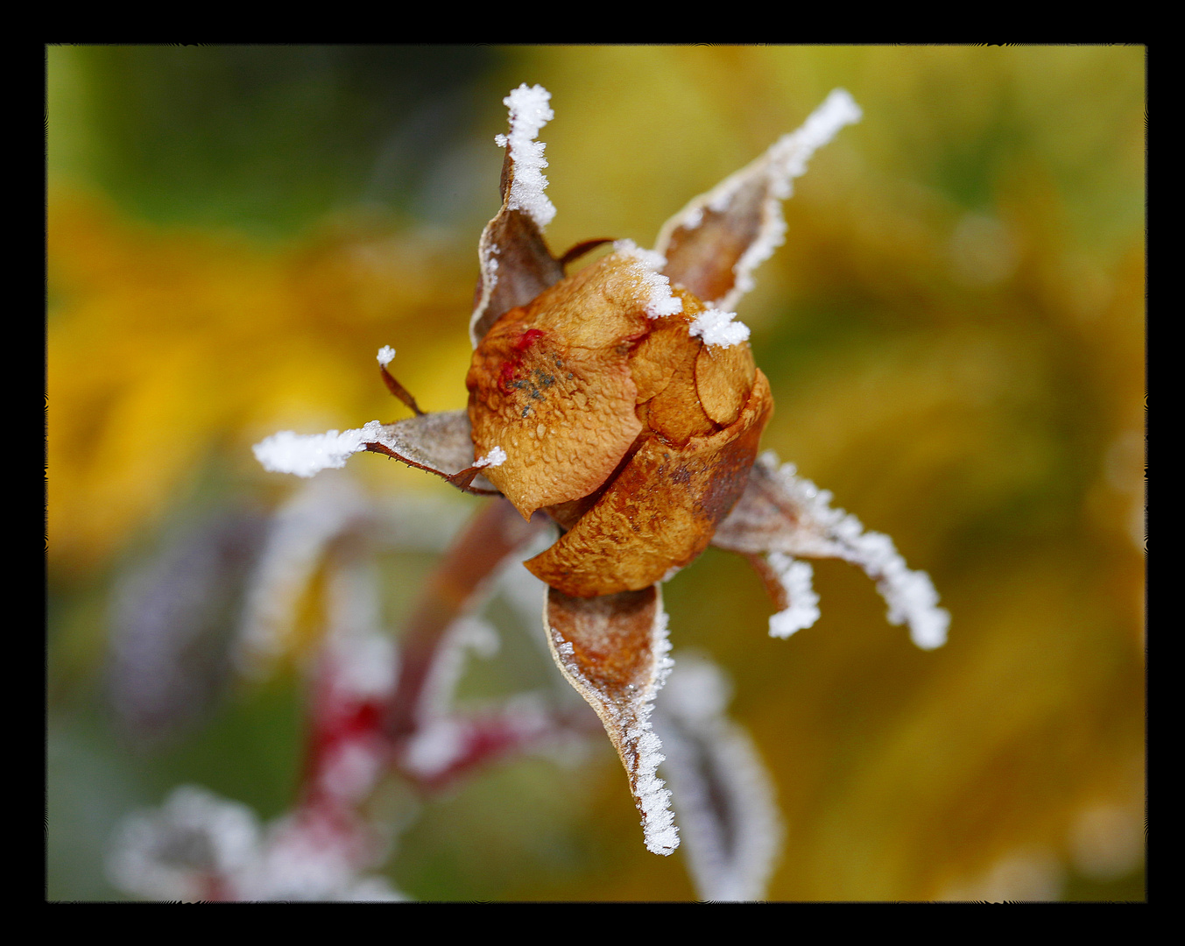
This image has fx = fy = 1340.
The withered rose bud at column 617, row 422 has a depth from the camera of 7.6 cm.
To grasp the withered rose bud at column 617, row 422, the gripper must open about 1.7 cm.
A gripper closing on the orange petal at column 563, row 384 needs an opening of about 1.1 cm.
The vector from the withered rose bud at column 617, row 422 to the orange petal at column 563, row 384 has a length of 0.4 cm.
